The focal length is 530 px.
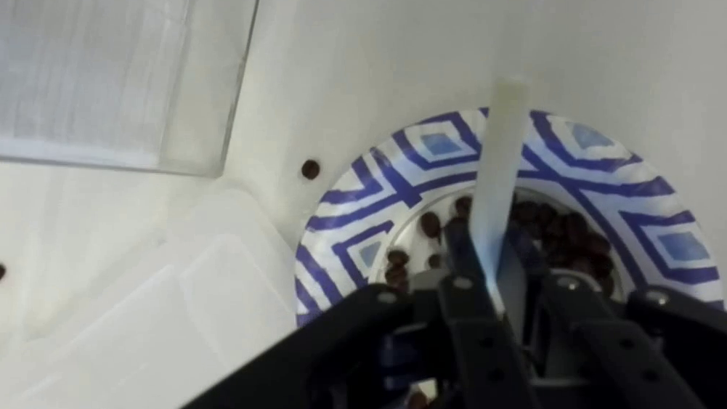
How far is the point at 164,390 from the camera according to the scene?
25.6 centimetres

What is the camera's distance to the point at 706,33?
8.07 inches

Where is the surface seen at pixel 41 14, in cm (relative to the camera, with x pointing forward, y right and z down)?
(16.8, -9.8, -5.8)

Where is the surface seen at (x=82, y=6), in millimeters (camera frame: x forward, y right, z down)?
(182, -94, -66)

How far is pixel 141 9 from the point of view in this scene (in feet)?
0.695

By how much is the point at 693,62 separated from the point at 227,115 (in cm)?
19.8

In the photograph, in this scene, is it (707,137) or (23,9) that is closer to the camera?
(23,9)

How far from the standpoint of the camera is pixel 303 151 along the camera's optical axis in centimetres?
24.1

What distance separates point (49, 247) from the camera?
0.891 ft

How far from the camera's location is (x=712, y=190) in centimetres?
20.5

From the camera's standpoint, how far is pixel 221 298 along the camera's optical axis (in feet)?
0.820

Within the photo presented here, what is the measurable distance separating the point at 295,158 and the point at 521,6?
117mm

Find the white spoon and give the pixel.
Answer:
(501, 161)

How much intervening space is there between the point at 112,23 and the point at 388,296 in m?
0.151

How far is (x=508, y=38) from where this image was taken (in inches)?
8.70

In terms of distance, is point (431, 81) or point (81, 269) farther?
point (81, 269)

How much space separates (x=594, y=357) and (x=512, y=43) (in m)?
0.160

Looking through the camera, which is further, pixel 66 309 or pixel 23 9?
pixel 66 309
